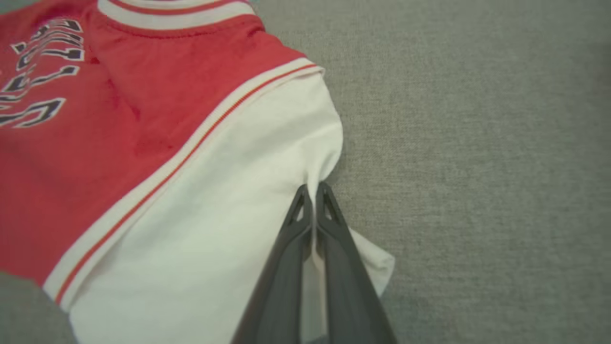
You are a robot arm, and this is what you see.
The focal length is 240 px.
(1) How far does the spot at 107,219 lie from the point of view of this shot? A rough figure will do.
Solution: Approx. 10 centimeters
(2) Find the depth of the spot at 99,22. A rough figure will do.
Solution: Approx. 15 centimeters
(3) distance camera the spot at 156,221
A rough figure will do.
Solution: Approx. 10 centimeters
